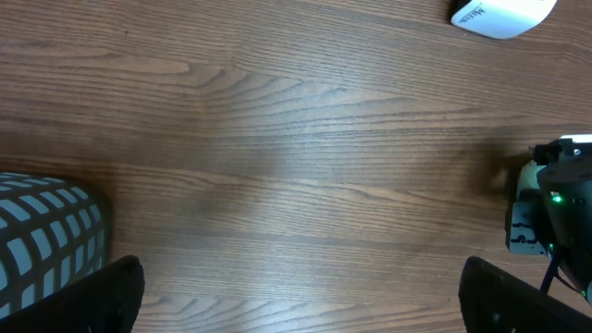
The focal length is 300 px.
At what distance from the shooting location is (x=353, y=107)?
374 millimetres

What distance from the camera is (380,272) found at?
40.8cm

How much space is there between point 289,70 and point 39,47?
27.2 centimetres

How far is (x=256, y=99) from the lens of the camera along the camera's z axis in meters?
0.357

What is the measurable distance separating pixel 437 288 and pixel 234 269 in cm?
28.4

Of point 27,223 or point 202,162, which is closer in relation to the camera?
point 27,223

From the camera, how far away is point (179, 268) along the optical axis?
371mm

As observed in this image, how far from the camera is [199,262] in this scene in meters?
0.373

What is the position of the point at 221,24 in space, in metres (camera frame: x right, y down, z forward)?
(-0.087, -0.163, 0.342)

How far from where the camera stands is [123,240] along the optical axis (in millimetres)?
358

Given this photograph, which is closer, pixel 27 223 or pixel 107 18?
pixel 27 223

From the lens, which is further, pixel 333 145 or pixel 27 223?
pixel 333 145

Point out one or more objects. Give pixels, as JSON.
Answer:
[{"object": "grey mesh basket", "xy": [47, 231]}]

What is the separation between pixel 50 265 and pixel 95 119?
18.0 cm

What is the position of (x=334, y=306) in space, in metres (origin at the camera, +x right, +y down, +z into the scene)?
(0.049, 0.188, 0.405)

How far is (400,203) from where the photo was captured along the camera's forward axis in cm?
39.9

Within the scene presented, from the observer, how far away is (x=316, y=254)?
392mm

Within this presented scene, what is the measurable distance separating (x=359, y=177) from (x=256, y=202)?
0.134 metres
